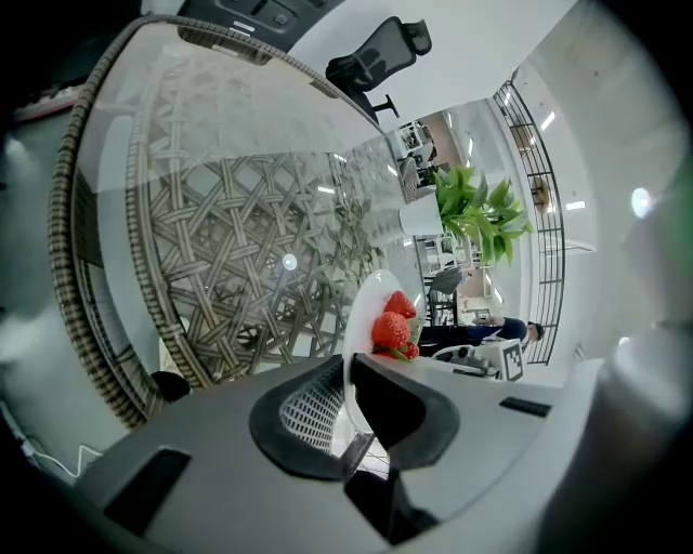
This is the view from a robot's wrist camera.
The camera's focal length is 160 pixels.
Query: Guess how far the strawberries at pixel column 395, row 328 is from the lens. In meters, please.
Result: The strawberries at pixel column 395, row 328 sits about 0.132 m away.
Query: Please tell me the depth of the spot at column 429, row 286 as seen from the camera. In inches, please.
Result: 89.4 in, roughly.
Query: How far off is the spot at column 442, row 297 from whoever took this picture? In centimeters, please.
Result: The spot at column 442, row 297 sits about 181.0 cm away.
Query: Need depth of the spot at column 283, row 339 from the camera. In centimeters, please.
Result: It's roughly 13.3 cm from the lens.
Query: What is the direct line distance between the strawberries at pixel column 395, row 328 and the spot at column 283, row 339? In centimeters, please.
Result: Straight line: 9.8 cm.
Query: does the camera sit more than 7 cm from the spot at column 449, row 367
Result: yes
